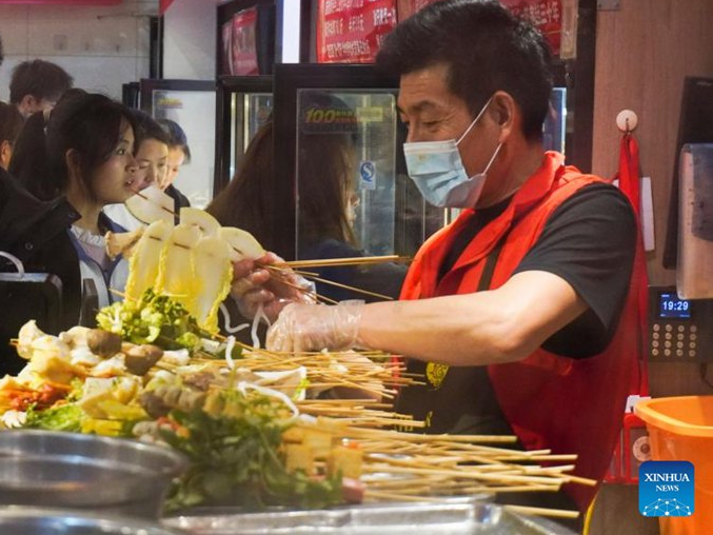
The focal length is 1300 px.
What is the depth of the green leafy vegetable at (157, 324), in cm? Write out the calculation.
Endpoints: (98, 314), (205, 336)
Physical size ≈ 23.2 cm
Size in the image = √((205 - 98)² + (336 - 314)²) = 109 px
Distance = focal length · physical size / size in the image = 1300 · 23.2 / 109 = 276.7 cm
